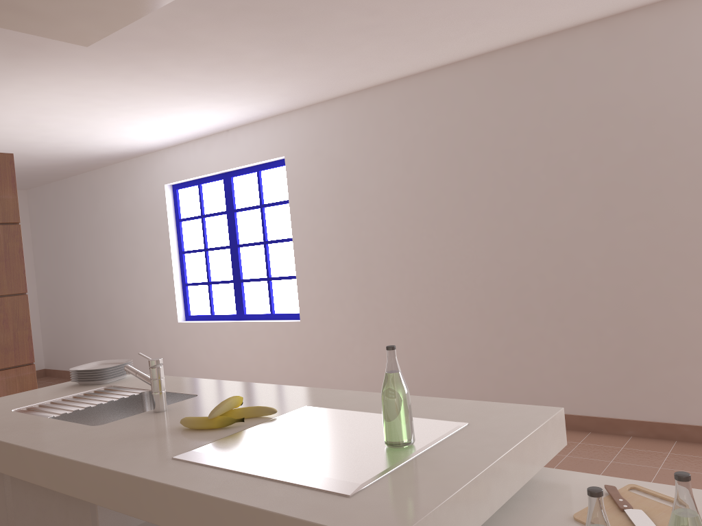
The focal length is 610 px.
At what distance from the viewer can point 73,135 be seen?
526 centimetres

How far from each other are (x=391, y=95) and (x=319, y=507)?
3832 millimetres

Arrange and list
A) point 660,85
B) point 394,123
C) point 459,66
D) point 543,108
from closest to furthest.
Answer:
point 660,85
point 543,108
point 459,66
point 394,123

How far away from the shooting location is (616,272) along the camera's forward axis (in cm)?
365

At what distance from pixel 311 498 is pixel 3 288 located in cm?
290

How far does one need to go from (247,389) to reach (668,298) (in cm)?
256

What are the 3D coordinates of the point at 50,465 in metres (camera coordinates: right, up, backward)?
(-0.80, -0.54, -1.62)

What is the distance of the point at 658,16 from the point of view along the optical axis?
11.2 ft

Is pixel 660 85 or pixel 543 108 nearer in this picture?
pixel 660 85

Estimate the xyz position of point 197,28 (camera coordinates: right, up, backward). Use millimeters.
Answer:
(-798, 1223, -3167)

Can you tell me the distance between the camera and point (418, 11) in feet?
10.6

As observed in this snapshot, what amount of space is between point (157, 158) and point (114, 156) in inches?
18.5

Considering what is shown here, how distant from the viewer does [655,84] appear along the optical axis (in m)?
3.45

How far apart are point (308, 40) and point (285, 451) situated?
2685 millimetres

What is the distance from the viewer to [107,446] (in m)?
1.64

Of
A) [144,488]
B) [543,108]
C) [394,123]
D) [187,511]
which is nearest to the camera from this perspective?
[187,511]

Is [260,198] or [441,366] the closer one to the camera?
[441,366]

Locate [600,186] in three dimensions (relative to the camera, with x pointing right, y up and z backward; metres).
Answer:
(1.51, 0.46, -3.67)

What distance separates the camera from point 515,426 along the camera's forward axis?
1478mm

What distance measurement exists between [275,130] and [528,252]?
8.11ft

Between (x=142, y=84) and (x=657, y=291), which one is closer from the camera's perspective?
(x=657, y=291)

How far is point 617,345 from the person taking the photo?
3679 millimetres

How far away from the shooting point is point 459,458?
4.25ft
